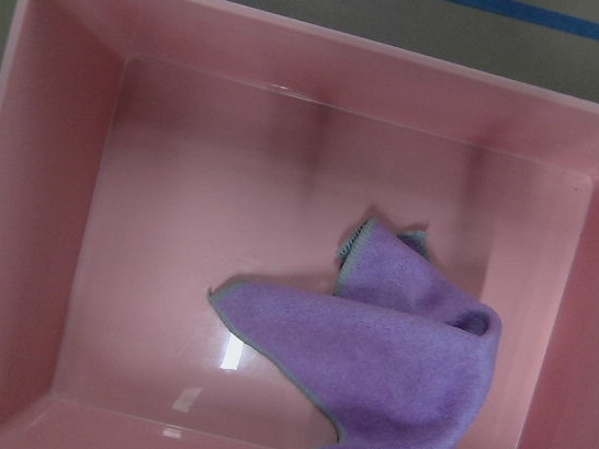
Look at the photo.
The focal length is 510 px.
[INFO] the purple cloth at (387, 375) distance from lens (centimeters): 28.6
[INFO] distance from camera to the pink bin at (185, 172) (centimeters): 31.2
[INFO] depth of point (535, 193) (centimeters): 31.8
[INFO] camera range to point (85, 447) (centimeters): 28.2
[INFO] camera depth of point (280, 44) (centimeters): 23.4
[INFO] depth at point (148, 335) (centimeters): 31.6
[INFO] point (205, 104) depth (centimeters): 31.0
